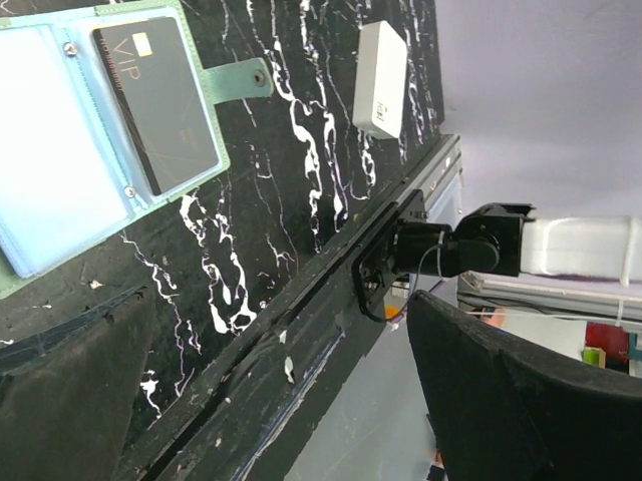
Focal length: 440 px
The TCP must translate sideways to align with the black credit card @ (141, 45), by seven centimetres to the left.
